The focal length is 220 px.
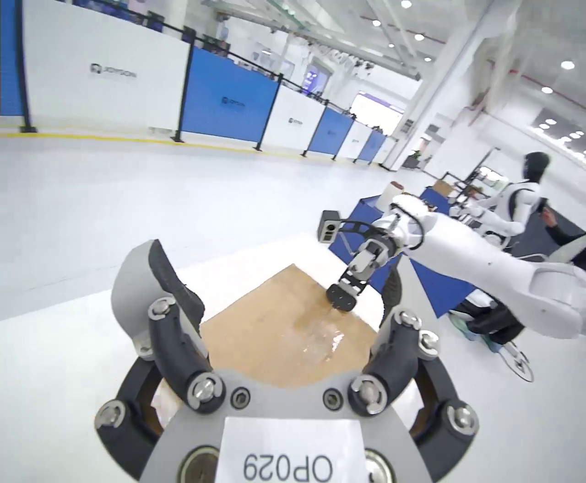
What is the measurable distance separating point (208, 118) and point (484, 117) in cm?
679.2

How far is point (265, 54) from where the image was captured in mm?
4559

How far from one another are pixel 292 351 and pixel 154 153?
2.699 m

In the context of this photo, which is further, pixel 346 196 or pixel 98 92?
pixel 346 196

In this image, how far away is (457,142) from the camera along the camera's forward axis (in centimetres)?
571.7

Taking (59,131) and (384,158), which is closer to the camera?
(59,131)

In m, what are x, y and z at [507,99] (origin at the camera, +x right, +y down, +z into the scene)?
(5.506, -3.649, 4.816)

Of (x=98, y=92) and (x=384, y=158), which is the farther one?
(x=384, y=158)

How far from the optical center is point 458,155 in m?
5.754

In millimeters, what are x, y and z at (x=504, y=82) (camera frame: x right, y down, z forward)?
(5404, -4045, 4761)

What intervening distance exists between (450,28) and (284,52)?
3.292 m

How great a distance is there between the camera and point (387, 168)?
20.501 ft

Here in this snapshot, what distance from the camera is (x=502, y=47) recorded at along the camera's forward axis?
11.818 feet

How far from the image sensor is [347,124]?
5105mm

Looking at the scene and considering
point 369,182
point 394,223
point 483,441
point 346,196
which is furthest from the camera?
point 369,182

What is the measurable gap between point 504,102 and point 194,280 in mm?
8036

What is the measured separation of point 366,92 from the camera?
564.2cm

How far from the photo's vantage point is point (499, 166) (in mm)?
5198

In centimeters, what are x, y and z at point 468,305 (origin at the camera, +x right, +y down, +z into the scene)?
(183.7, 57.9, 209.8)

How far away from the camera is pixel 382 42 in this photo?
4.824m

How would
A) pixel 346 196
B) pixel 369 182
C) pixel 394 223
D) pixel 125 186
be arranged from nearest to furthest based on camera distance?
pixel 394 223 < pixel 125 186 < pixel 346 196 < pixel 369 182

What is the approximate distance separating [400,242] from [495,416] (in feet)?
6.535

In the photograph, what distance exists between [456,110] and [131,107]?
7.407m
